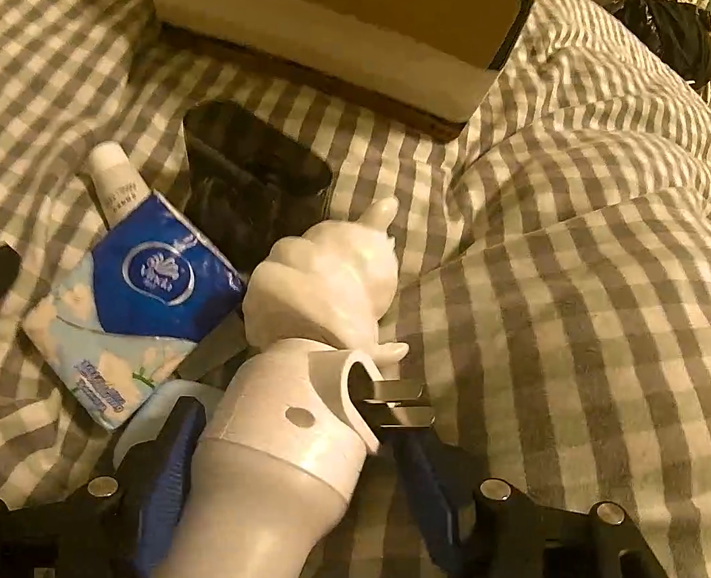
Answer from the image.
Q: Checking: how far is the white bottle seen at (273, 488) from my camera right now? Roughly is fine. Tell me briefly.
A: Looks like 3 inches.
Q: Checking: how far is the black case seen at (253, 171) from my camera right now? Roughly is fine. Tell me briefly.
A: Looks like 6 inches.
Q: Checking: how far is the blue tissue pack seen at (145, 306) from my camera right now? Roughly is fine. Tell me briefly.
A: Looks like 5 inches.
